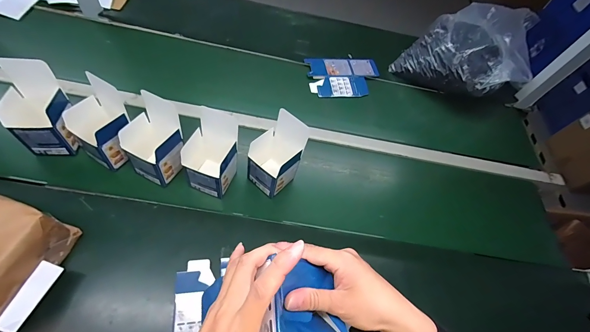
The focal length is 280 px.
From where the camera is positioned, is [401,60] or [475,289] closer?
[475,289]

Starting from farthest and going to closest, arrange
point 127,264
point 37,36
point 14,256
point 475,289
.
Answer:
point 37,36, point 475,289, point 127,264, point 14,256

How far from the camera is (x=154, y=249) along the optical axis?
554 mm

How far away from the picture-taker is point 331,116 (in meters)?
0.815

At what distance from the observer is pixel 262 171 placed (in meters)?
0.597

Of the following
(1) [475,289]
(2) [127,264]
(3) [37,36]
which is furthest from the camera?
(3) [37,36]

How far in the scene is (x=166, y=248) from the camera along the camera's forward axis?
559 millimetres

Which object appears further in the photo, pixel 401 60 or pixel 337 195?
pixel 401 60

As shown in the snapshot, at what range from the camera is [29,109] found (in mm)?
567

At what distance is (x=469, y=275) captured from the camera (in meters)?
0.647

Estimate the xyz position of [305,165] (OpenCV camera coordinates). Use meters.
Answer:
(0.026, -0.002, 0.718)

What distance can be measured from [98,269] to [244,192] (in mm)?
306

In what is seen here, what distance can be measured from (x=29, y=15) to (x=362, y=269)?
1.074 m

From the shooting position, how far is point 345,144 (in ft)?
2.502

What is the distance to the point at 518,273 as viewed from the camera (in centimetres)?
65.8

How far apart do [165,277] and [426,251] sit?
55.8 cm

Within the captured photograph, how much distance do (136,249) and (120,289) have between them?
7.2cm

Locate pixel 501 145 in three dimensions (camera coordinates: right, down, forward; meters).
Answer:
(0.684, -0.068, 0.936)

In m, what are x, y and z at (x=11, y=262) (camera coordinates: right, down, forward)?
(-0.413, 0.141, 0.413)

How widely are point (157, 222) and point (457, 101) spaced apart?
3.056 ft

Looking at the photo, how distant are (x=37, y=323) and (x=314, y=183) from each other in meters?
0.565

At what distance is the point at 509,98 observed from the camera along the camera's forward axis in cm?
94.7

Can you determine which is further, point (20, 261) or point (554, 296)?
point (554, 296)
